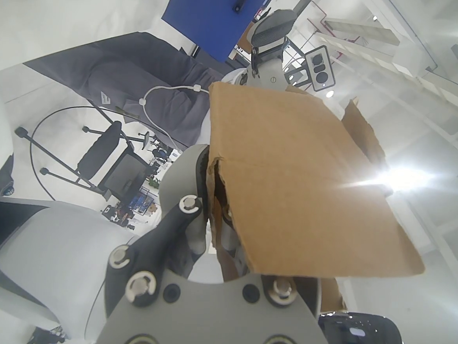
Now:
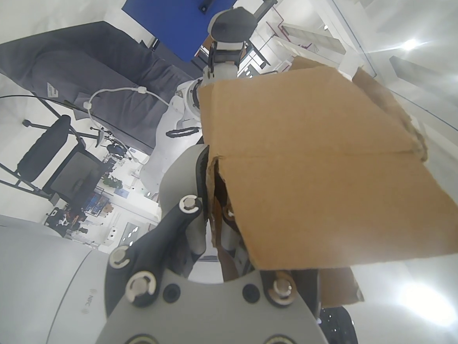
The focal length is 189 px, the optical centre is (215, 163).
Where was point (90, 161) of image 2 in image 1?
[138, 163]
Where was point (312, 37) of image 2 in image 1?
[360, 29]
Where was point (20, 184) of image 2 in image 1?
[79, 181]
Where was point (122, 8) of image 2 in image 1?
[162, 18]
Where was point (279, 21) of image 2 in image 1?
[322, 17]
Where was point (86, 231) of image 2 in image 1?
[133, 227]
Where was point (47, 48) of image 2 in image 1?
[100, 60]
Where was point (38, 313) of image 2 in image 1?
[84, 287]
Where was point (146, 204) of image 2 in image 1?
hidden
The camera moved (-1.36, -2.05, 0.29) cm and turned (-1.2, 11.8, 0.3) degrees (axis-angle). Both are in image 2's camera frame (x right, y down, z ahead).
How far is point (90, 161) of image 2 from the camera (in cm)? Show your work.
Same point in image 1: (138, 163)
Lens distortion: small
Corrected for the turn = (138, 163) rotated by (1.2, -11.8, -0.3) degrees = (88, 159)
Shift in x = 88 - 90 = -2 px, too small to triangulate
Estimated depth ≈ 170.5 cm
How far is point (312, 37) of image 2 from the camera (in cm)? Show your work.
Same point in image 1: (360, 29)
Lens distortion: too large to triangulate
Estimated depth ≈ 578.5 cm
